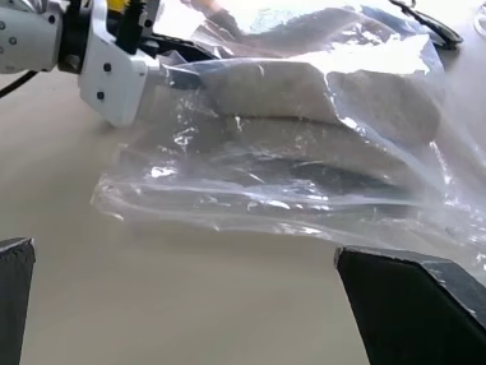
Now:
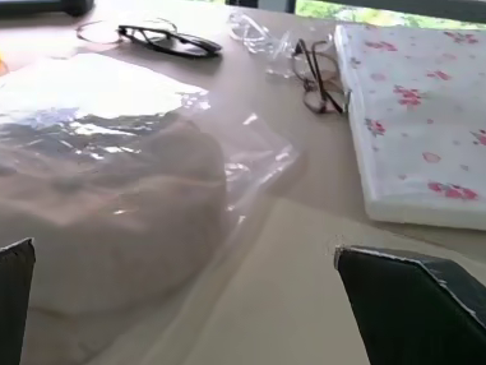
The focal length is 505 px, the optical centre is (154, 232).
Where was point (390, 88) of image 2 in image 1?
out of view
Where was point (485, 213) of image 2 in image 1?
out of view
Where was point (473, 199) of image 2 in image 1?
out of view
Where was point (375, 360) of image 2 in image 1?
on the gripper
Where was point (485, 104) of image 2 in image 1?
out of view
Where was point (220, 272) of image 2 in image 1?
hidden
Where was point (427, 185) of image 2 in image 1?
out of view
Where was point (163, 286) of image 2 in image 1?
hidden
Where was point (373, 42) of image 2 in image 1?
out of view
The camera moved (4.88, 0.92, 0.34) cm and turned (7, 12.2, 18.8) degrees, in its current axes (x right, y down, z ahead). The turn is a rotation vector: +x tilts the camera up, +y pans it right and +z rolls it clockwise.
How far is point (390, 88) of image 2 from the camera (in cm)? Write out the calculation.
Same point in image 1: out of view, so can't triangulate
Depth by eye ≈ 37.3 cm
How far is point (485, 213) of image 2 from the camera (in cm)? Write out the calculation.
Same point in image 1: out of view, so can't triangulate
Depth by eye ≈ 27.3 cm
